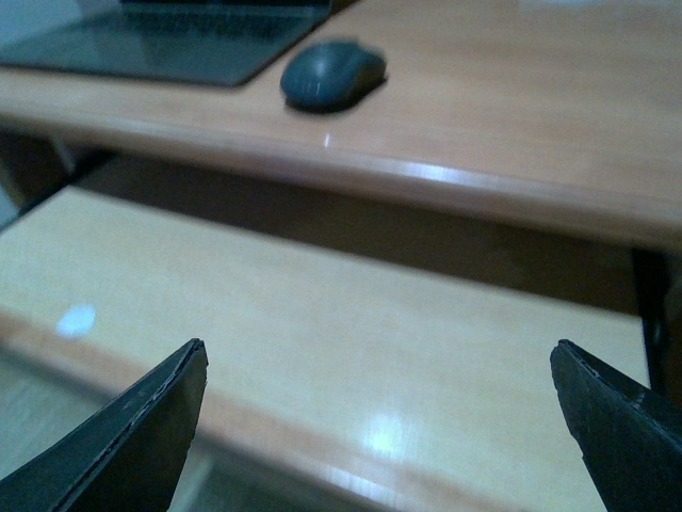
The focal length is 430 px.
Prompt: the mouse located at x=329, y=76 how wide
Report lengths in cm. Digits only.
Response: 8

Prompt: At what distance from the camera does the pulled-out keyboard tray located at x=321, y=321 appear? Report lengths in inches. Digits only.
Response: 11

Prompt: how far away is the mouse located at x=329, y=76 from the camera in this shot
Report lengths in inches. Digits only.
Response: 12

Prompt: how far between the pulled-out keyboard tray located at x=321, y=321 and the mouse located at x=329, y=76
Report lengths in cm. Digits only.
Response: 17

